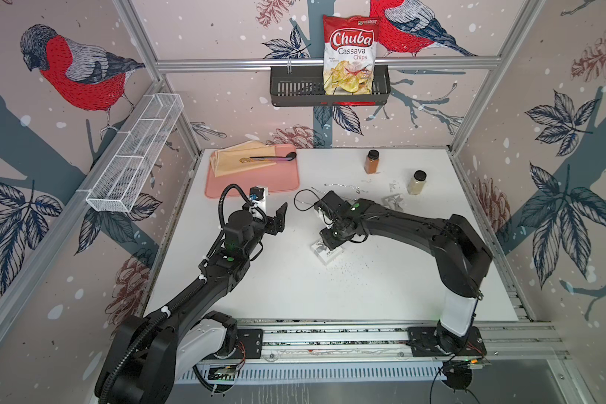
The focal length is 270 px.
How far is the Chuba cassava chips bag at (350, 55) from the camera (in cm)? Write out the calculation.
Real size: about 16.4 cm
Edges: (324, 55), (375, 55)
Apparent size = 375 - 324 = 51 px
Distance from the camera = focal length * real size / apparent size = 270 * 16.4 / 51 = 86.8 cm
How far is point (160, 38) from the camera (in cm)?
89.3
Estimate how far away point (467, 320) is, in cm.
58.7
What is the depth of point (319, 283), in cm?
86.3
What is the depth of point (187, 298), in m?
0.50
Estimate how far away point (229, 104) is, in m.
1.09
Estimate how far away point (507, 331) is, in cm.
77.6
